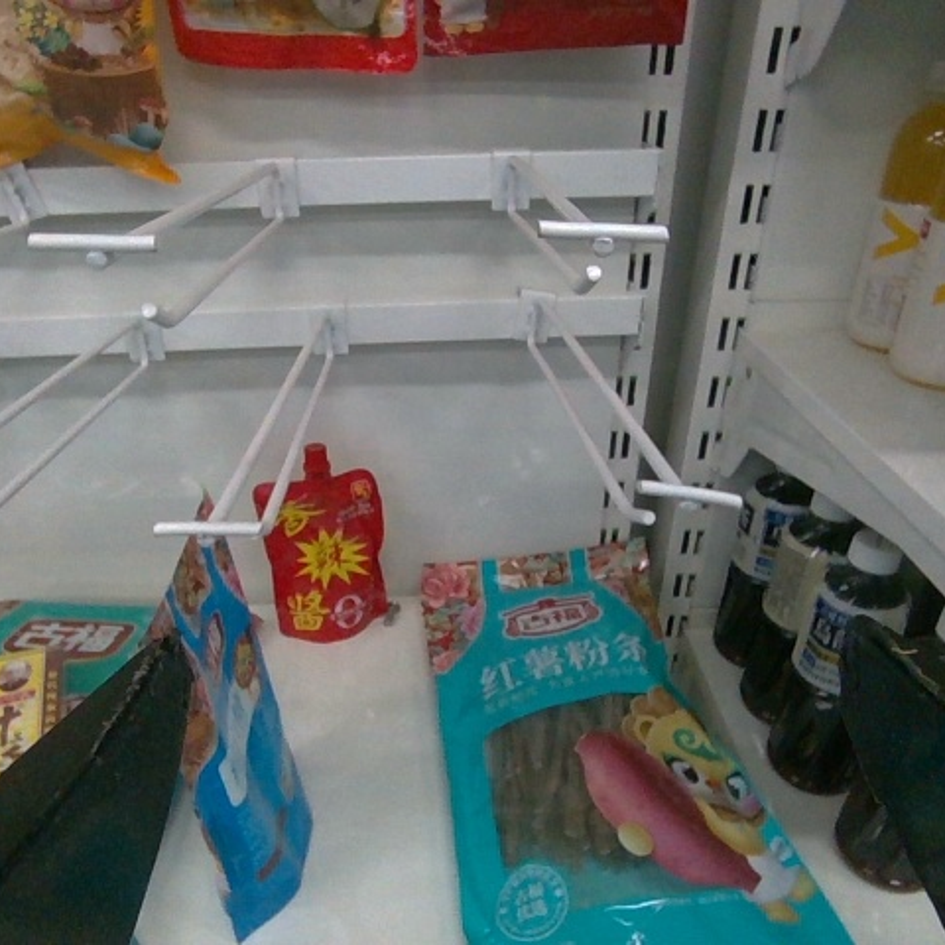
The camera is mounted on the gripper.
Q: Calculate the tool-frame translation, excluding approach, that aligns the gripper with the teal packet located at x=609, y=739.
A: 0.103 m to the right; 0.325 m down
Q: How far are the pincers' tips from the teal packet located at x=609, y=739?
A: roughly 0.441 m
